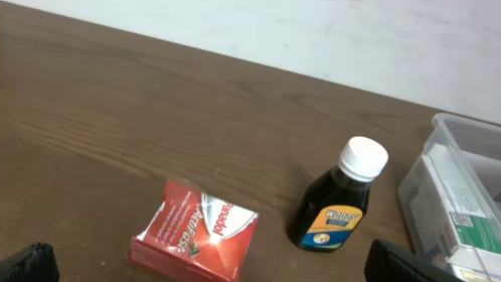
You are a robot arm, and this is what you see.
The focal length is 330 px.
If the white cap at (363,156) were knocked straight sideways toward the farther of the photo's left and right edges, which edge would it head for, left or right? left
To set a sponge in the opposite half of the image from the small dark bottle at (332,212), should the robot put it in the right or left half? left
